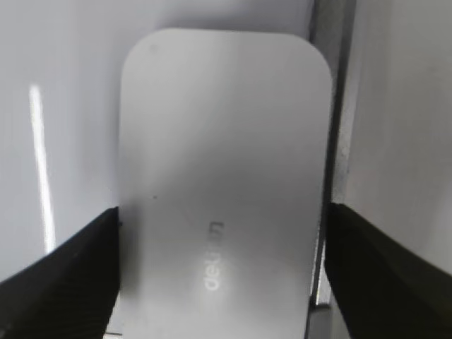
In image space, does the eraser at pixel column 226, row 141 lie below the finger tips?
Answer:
no
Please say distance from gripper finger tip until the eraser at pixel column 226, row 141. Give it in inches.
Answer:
approx. 1.4 in
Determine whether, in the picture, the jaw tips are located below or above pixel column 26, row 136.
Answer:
below
